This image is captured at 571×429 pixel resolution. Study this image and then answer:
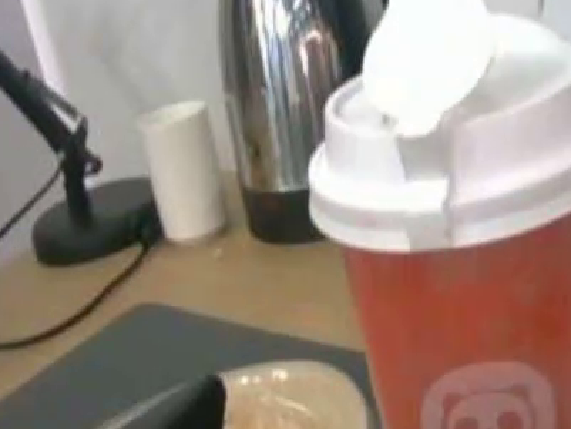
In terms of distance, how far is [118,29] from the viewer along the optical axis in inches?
41.46

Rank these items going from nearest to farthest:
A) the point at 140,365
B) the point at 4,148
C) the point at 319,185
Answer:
the point at 319,185
the point at 140,365
the point at 4,148

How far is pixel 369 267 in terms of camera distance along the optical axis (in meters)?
0.174

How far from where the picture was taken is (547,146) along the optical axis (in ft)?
0.501

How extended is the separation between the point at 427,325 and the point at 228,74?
1.797ft

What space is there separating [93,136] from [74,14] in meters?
0.143

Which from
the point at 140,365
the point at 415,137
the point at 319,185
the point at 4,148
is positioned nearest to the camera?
the point at 415,137

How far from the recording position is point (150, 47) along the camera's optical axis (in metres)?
1.015

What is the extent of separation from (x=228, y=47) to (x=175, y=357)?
0.775 feet

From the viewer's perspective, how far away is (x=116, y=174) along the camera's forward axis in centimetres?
117.2

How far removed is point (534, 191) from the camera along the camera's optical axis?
5.89 inches

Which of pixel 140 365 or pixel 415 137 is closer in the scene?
pixel 415 137

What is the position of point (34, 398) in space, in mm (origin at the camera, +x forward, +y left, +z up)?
(569, 184, -107)

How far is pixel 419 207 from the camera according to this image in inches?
6.08

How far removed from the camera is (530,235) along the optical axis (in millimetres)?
156

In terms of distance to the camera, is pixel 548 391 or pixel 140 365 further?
pixel 140 365

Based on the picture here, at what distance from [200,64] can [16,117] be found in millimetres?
381

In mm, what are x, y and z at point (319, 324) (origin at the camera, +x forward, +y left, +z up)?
(547, -28, -65)

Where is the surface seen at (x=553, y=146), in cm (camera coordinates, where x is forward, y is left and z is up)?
(15.3, -6.2, 1.2)

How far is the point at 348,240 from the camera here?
173 mm

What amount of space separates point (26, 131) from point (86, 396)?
723mm

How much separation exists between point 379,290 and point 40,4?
3.576ft

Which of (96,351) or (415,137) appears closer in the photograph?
(415,137)
